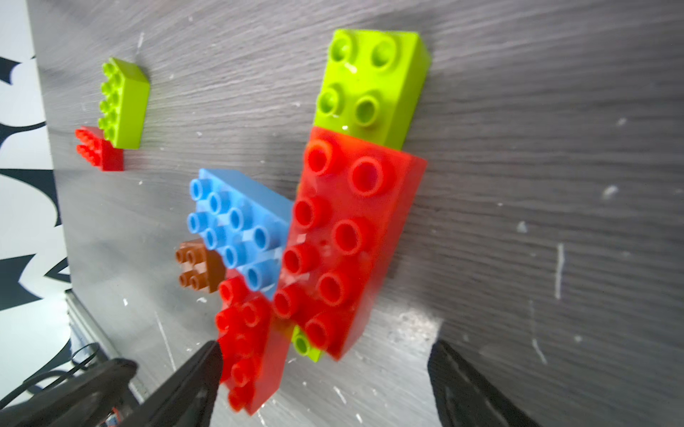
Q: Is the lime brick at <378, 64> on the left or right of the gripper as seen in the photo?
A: right
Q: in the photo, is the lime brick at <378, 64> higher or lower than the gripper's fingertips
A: higher
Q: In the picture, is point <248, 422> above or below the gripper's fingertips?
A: below
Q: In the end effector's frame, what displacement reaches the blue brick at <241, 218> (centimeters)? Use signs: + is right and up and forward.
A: (-3.7, 4.2, 2.5)
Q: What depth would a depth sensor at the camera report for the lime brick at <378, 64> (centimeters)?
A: 7.8
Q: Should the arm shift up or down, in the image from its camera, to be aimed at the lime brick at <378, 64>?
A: up
